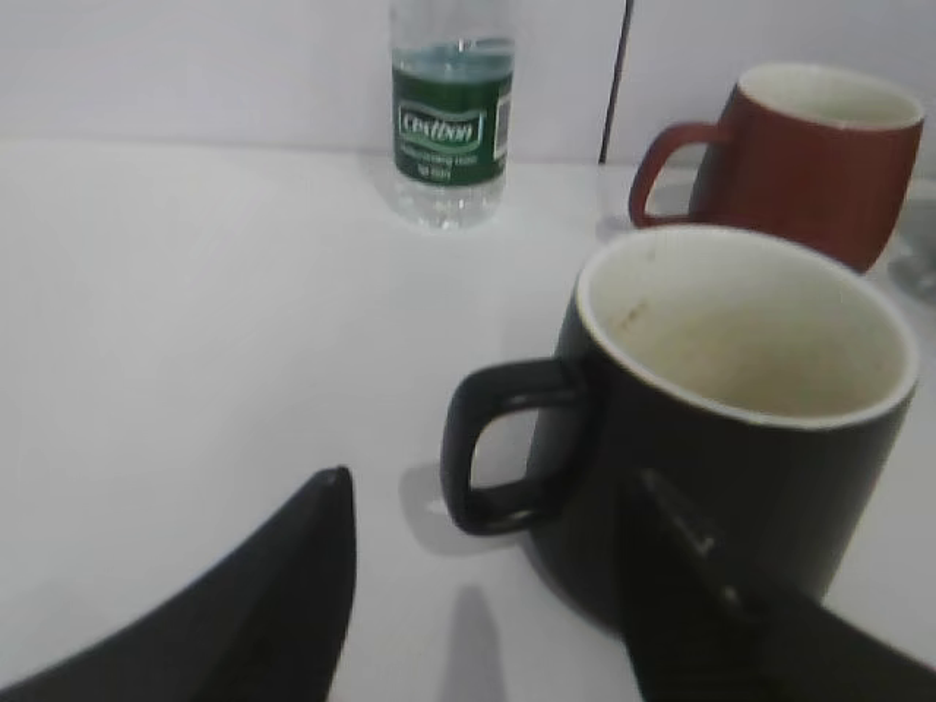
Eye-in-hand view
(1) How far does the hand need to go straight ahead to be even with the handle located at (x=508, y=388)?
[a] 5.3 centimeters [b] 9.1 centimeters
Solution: a
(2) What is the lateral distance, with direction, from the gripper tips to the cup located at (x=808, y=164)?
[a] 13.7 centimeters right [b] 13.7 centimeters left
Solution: a
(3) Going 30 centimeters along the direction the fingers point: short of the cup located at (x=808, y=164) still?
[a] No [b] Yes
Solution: a
